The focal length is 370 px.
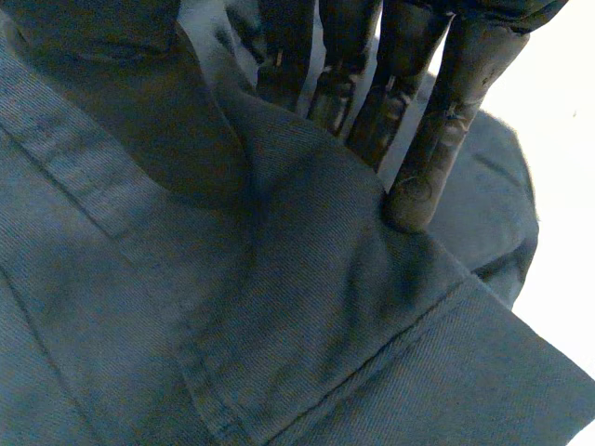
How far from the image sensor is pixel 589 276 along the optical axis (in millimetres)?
480

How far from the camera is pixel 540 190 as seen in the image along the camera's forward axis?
0.565 metres

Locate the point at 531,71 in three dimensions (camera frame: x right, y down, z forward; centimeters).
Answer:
(35.7, -22.4, 54.5)

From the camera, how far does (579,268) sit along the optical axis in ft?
1.605

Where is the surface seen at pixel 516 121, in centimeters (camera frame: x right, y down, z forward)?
(34.9, -15.5, 57.1)

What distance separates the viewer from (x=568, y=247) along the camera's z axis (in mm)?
529

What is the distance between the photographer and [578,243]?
1.782 ft

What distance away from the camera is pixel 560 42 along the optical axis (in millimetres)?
518

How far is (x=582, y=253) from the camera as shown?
0.524 m

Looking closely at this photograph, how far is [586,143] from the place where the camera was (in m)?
0.518
